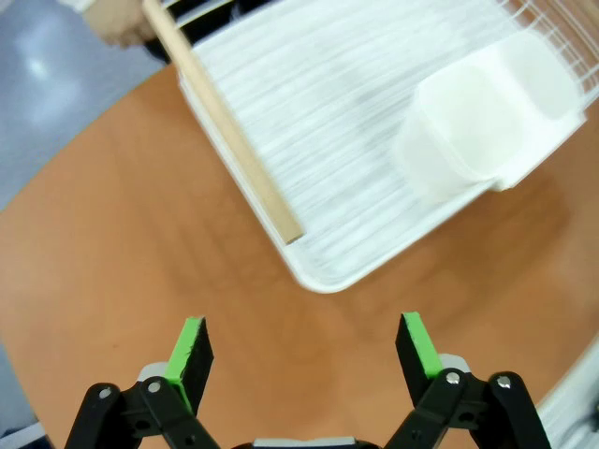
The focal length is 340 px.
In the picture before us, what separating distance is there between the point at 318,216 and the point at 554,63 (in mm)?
248

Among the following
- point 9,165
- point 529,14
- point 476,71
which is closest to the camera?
point 476,71

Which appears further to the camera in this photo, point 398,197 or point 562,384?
point 562,384

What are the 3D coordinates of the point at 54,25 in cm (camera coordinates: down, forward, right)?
(-122.7, 138.3, -147.1)

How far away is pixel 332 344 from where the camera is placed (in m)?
0.308

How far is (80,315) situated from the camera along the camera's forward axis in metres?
0.316

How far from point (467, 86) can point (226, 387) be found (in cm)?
32.5

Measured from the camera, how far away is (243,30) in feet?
1.168

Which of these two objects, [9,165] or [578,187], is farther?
[9,165]

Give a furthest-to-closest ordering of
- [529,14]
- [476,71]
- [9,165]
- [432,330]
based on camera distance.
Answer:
[9,165] → [529,14] → [432,330] → [476,71]

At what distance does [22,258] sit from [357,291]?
1.338 ft

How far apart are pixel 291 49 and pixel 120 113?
0.217 meters

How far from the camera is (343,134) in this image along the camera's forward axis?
1.087 ft

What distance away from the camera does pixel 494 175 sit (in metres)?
0.177

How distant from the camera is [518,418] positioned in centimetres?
6.9

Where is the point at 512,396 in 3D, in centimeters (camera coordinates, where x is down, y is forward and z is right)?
(4.9, 7.7, 6.2)

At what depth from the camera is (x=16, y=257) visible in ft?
1.087

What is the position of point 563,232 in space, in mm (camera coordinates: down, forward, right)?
(3, 312, 309)

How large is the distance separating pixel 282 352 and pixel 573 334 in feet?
1.120

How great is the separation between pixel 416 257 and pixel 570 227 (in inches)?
8.25

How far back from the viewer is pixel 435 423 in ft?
0.239

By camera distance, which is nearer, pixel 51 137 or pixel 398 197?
pixel 398 197

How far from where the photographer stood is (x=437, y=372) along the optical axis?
0.317 feet
